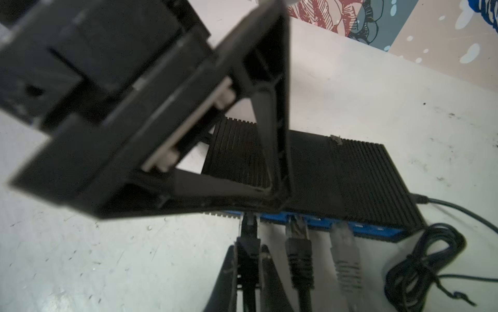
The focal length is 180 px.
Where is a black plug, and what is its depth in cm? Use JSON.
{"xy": [249, 229], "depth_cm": 9.8}
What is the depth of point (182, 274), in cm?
11.3
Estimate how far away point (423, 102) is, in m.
0.245
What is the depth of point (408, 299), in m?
0.108
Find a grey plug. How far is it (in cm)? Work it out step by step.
Position in the image: (345, 251)
Endpoints: (335, 269), (360, 263)
Apparent size = √((360 - 335)² + (269 - 263)²) = 26 px
True size ≈ 1.4 cm
Depth = focal length × true size / apparent size = 180 × 1.4 / 26 = 9.7 cm
